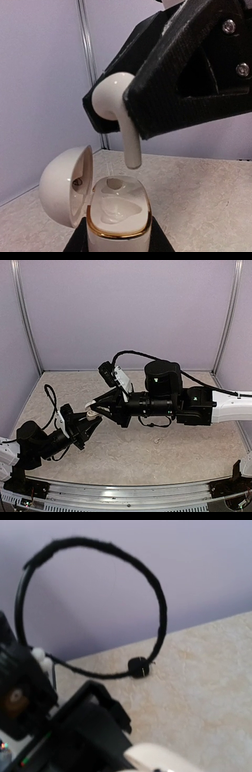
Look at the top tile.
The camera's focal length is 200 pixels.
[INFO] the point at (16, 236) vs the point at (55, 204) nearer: The point at (55, 204)
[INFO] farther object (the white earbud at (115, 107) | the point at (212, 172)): The point at (212, 172)
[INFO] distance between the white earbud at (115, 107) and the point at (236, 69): 2.4 in
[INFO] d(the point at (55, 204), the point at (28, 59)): 29.2 in
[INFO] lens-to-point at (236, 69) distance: 3.1 in
